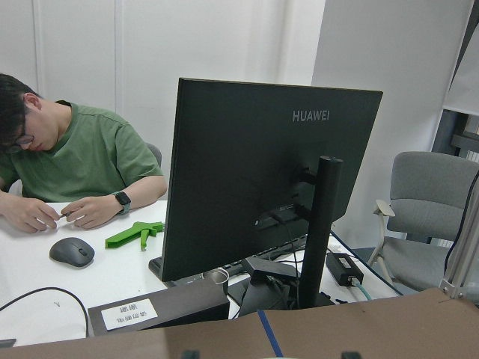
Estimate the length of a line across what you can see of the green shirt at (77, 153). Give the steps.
Actual size ~ 44.7 cm
Opposite edges: (5, 181), (136, 131)
Apparent size = sqrt((136 - 5)**2 + (181 - 131)**2) = 140 px
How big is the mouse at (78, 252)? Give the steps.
Actual size ~ 9.8 cm
Opposite edges: (53, 245), (93, 257)
Apparent size = sqrt((93 - 53)**2 + (257 - 245)**2) = 42 px
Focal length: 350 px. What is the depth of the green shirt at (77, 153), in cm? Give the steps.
Depth = focal length * actual size / apparent size = 350 * 44.7 / 140 = 111.8 cm
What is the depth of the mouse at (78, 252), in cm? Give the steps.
Depth = focal length * actual size / apparent size = 350 * 9.8 / 42 = 81.7 cm
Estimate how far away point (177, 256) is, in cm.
53.9
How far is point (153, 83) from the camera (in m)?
2.19
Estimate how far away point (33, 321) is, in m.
0.61
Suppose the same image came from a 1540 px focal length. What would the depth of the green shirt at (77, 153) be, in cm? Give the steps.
Depth = focal length * actual size / apparent size = 1540 * 44.7 / 140 = 491.7 cm
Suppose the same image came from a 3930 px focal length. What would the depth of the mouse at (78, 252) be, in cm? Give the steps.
Depth = focal length * actual size / apparent size = 3930 * 9.8 / 42 = 917.0 cm
